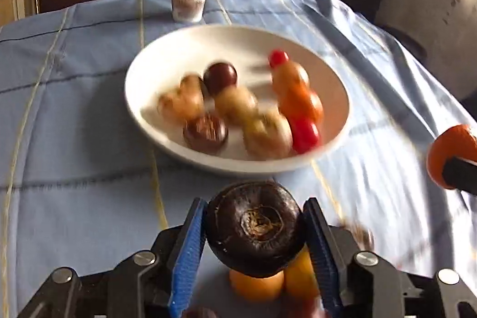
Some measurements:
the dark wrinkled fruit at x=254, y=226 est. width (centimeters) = 4
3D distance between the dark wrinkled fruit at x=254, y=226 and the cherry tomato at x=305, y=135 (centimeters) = 17
